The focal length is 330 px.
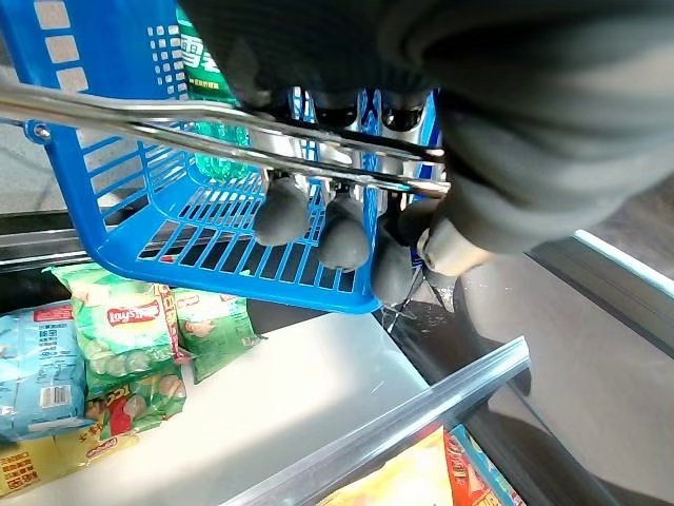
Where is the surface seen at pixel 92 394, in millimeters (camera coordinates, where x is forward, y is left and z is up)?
(479, 371, -185)

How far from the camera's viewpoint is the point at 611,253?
0.562 m

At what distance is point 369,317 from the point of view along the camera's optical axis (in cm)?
86.5

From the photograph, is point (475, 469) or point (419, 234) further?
point (475, 469)

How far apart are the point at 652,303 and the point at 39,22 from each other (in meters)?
0.753

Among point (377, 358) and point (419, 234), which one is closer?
point (419, 234)

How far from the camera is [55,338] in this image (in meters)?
0.464

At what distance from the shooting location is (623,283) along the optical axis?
54.6 cm

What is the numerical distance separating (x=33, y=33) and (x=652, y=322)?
0.764m

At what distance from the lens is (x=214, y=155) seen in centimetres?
10.6

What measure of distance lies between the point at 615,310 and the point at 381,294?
631mm

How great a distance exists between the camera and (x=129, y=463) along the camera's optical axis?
51.5cm

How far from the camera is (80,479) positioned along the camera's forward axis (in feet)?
1.580

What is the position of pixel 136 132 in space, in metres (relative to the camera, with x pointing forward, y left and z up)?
(0.098, 0.062, 0.041)

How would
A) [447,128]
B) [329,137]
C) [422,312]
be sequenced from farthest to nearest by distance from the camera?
[422,312] → [329,137] → [447,128]

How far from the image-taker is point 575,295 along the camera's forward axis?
61.6 cm

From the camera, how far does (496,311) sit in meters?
0.772

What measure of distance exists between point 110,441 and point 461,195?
0.651m

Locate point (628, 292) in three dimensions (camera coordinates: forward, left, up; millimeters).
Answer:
(544, -471, -40)

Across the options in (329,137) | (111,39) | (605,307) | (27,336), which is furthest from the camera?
(605,307)

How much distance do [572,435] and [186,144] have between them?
83.5cm

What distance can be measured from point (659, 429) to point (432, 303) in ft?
1.715
